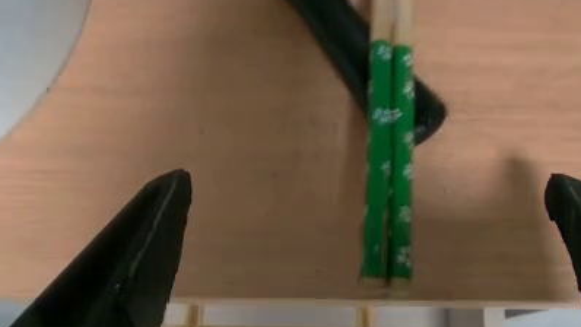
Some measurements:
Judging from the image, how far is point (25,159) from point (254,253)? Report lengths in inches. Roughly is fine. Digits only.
4
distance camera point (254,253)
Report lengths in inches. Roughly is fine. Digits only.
6
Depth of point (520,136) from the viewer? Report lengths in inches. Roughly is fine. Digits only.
6
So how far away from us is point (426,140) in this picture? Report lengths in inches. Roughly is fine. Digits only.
6
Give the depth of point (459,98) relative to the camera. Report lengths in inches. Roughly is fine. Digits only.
7
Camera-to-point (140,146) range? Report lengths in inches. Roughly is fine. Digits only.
7
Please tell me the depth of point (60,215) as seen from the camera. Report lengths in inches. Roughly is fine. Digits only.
7
